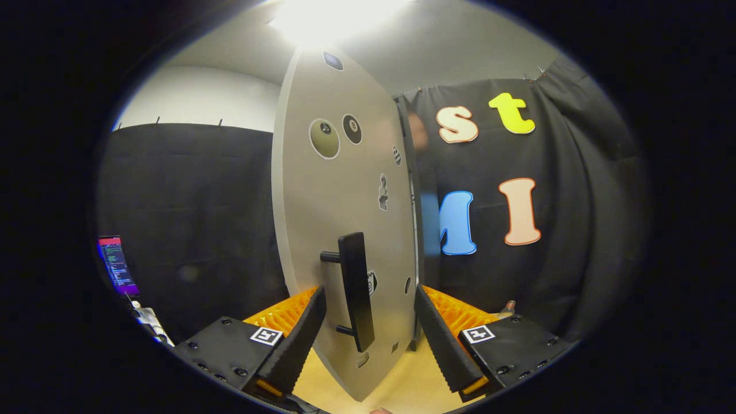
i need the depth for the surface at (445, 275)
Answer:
0.689 m
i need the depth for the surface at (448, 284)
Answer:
0.680 m
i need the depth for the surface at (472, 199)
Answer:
0.630 m
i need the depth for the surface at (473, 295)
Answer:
0.621 m
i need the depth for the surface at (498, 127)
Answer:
0.544 m
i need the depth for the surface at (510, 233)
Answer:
0.555 m
